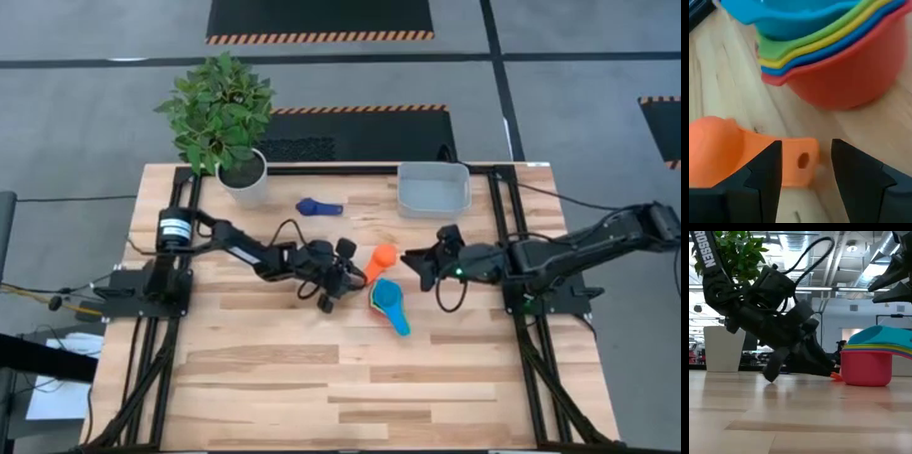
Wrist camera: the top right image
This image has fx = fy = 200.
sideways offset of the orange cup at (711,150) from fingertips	left 6.5 centimeters
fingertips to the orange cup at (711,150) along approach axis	2.9 centimeters
